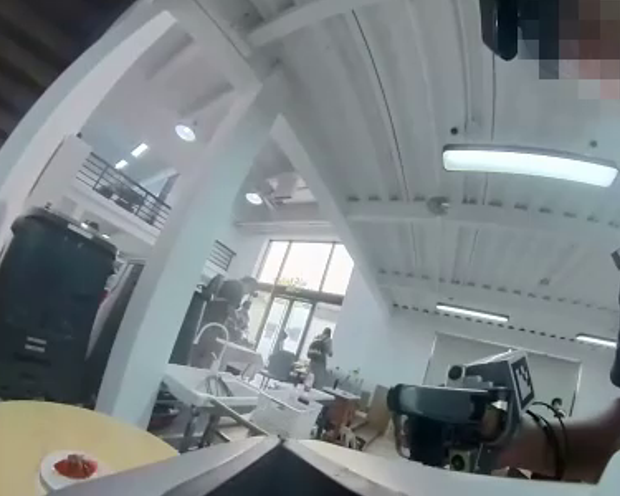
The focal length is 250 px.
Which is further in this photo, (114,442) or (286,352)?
(286,352)

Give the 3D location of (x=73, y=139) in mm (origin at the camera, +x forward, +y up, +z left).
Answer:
(1615, 1069, 1948)

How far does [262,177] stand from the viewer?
6.452m

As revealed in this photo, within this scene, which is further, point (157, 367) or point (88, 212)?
point (88, 212)

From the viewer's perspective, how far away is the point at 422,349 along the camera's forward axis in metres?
4.788

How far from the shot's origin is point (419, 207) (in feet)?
7.950

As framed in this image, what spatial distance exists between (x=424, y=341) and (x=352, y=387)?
181.9 cm

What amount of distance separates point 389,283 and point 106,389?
3.977m

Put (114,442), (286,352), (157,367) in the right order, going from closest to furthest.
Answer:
(114,442)
(157,367)
(286,352)

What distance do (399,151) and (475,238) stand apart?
4.556 ft

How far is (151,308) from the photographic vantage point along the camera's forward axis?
3.073ft

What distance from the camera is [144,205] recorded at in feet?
18.553

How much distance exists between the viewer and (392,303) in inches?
211.94

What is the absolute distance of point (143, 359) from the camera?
0.876 m

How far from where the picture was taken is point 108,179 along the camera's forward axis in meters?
4.916

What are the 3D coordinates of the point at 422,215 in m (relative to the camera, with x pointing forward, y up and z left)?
(2.370, 0.333, -1.066)

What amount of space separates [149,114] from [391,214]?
19.103 ft
